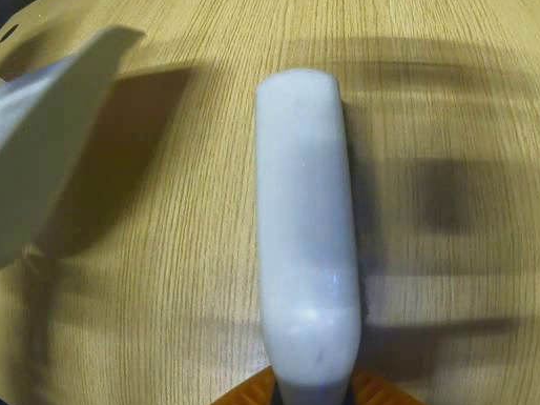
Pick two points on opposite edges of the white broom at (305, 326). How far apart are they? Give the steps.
Real size ~ 3.3 cm
Edge pixels: (262, 329), (361, 323)
Apparent size = sqrt((361 - 262)**2 + (329 - 323)**2) = 99 px
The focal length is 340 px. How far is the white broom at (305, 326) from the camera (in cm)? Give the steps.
Depth = focal length * real size / apparent size = 340 * 3.3 / 99 = 11.3 cm
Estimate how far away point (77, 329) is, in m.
0.161
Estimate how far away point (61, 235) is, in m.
0.173
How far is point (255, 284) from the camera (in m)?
0.149
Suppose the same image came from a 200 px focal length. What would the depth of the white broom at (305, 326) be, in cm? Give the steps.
Depth = focal length * real size / apparent size = 200 * 3.3 / 99 = 6.7 cm
